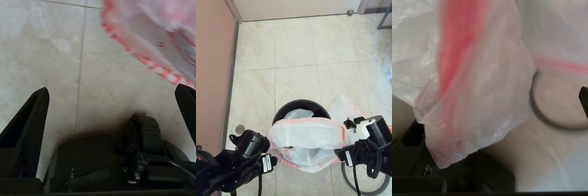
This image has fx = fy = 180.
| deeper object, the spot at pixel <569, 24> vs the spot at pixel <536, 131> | The spot at pixel <536, 131>. |
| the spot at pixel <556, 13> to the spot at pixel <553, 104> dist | 10 inches. |
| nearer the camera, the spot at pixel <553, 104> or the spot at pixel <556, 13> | The spot at pixel <556, 13>. |
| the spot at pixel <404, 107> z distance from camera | 22 inches. |
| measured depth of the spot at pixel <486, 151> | 23 inches. |
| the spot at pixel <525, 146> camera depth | 22 inches. |
